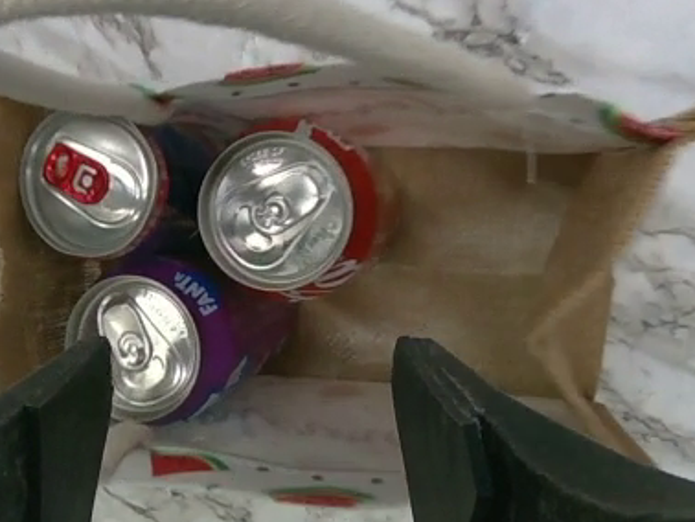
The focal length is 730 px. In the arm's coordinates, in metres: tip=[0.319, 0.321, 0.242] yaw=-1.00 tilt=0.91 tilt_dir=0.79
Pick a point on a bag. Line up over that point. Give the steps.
Bag: at (526, 188)
Where the gripper would land: (383, 297)
Error right in the picture ≈ 0.067 m
Error up in the picture ≈ 0.051 m
Picture right, in the arm's axes = (cos(yaw), sin(yaw)) = (cos(-1.00), sin(-1.00)) = (0.540, -0.841)
Picture up, in the arm's axes = (-sin(yaw), cos(yaw)) = (0.841, 0.540)
Move = error right × picture right + error up × picture up = 0.067 × (0.540, -0.841) + 0.051 × (0.841, 0.540) = (0.079, -0.029) m
New position = tip + move = (0.319, 0.321) + (0.079, -0.029) = (0.398, 0.292) m
Length of the move = √(0.079² + (-0.029)²) = 0.084 m
Already lined up (within 0.02 m)? 0.084 ≥ 0.02, so no
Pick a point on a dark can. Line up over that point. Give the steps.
Dark can: at (109, 184)
Where the gripper would land: (383, 297)
Error right in the picture ≈ -0.072 m
Error up in the picture ≈ 0.043 m
Picture right, in the arm's axes = (cos(yaw), sin(yaw)) = (cos(-1.00), sin(-1.00)) = (0.540, -0.841)
Picture up, in the arm's axes = (-sin(yaw), cos(yaw)) = (0.841, 0.540)
Move = error right × picture right + error up × picture up = -0.072 × (0.540, -0.841) + 0.043 × (0.841, 0.540) = (-0.003, 0.084) m
New position = tip + move = (0.319, 0.321) + (-0.003, 0.084) = (0.316, 0.405) m
Length of the move = √((-0.003)² + 0.084²) = 0.084 m
Already lined up (within 0.02 m)? 0.084 ≥ 0.02, so no
